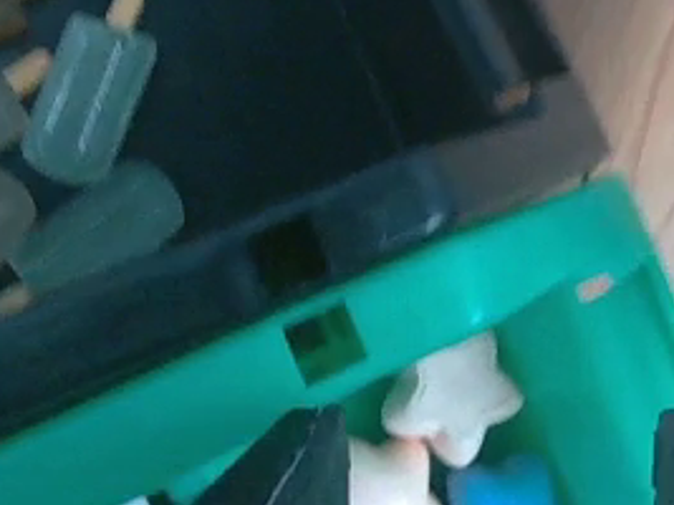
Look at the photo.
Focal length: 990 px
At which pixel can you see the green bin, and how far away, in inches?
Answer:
[79, 460], 4 inches
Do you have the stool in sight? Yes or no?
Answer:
No.
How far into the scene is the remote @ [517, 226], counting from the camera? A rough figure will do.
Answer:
I can't spot any remote.
